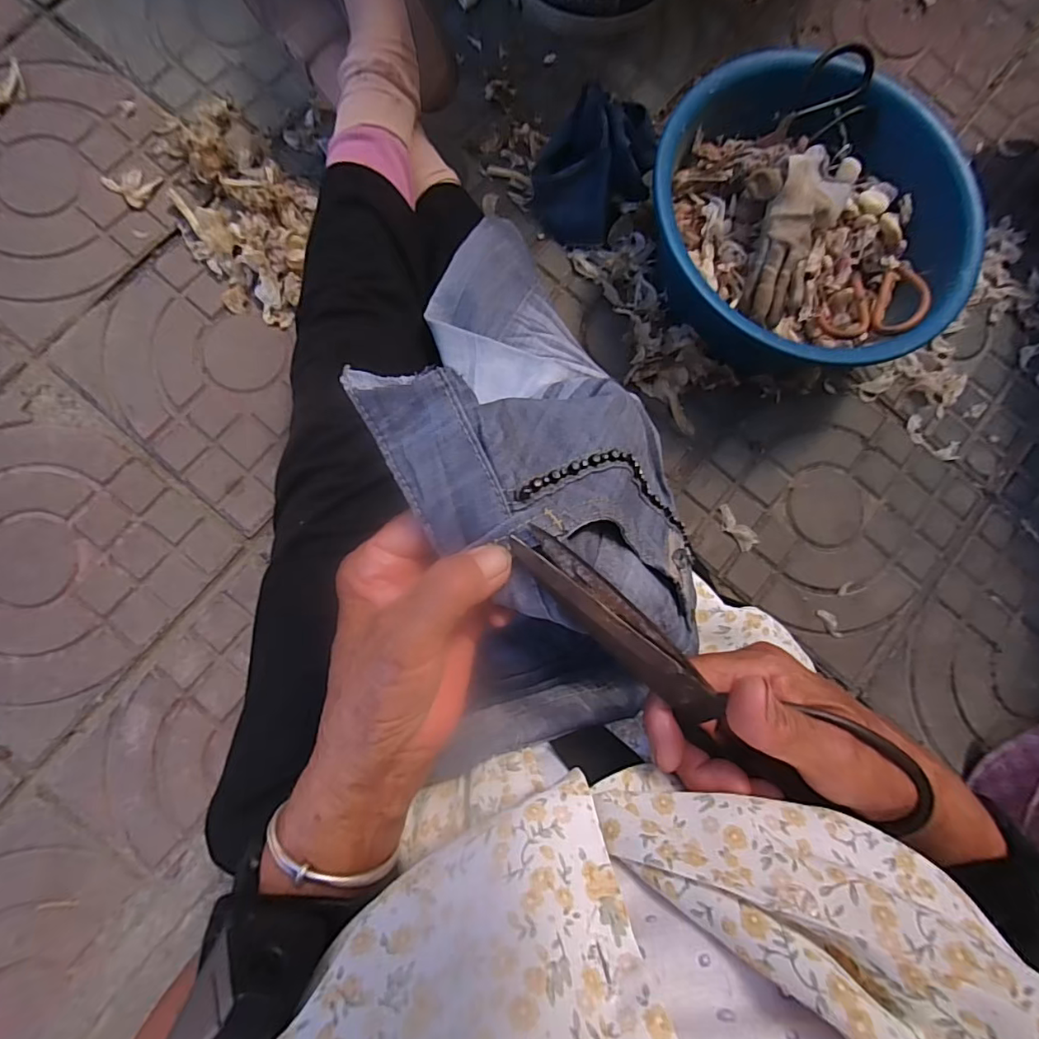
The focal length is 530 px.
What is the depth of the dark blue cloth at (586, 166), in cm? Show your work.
Edges: (642, 105), (551, 238)
True size ≈ 18.5 cm
Apparent size = √((642 − 551)² + (238 − 105)²) = 161 px
Distance from the camera = focal length × true size / apparent size = 530 × 18.5 / 161 = 60.9 cm
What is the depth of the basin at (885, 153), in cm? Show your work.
Edges: (652, 211), (984, 211)
True size ≈ 36.9 cm
Apparent size = 984 − 652 = 332 px
Distance from the camera = focal length × true size / apparent size = 530 × 36.9 / 332 = 58.9 cm
